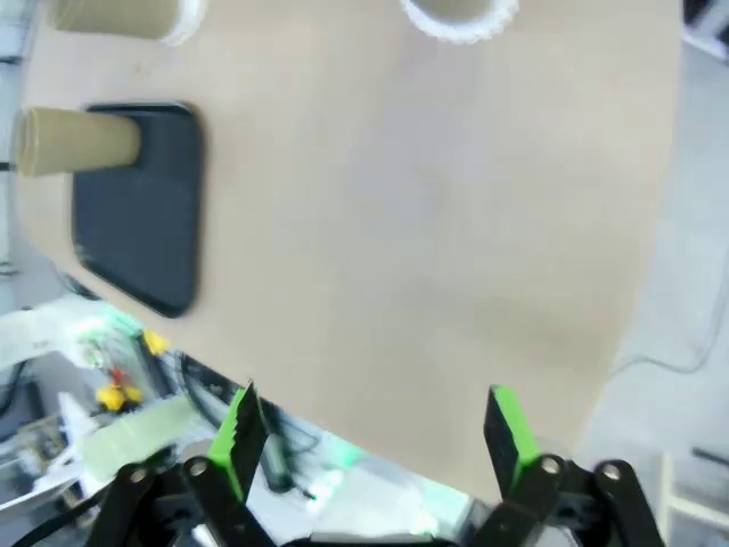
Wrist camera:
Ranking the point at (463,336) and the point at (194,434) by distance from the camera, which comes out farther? The point at (194,434).
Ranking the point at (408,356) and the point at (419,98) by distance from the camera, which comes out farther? The point at (408,356).
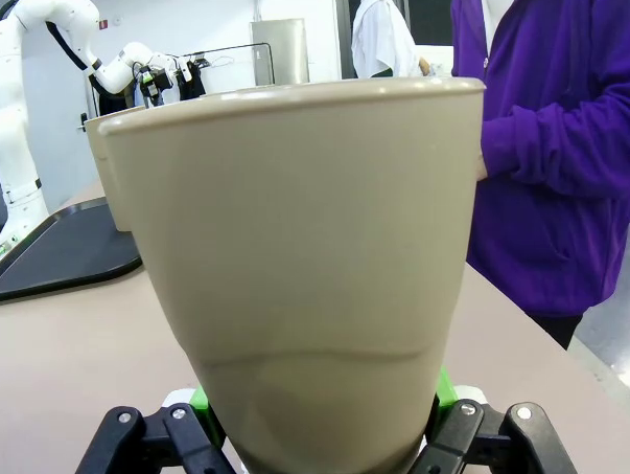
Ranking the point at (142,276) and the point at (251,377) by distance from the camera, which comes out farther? The point at (142,276).
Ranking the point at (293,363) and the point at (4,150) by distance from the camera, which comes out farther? The point at (4,150).
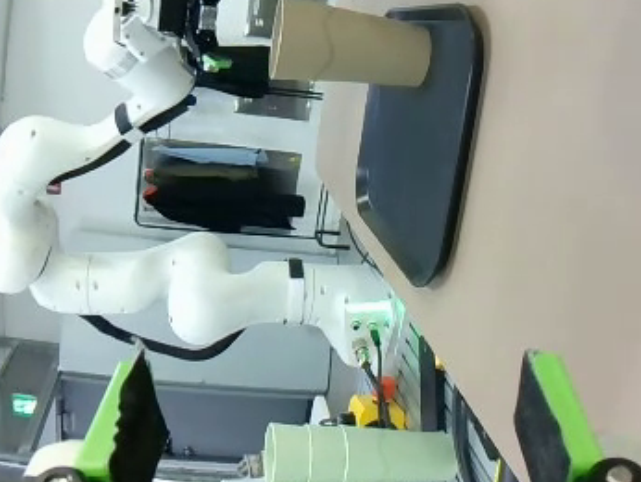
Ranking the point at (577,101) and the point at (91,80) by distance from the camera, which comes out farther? The point at (91,80).
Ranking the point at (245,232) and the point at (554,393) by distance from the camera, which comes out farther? The point at (245,232).
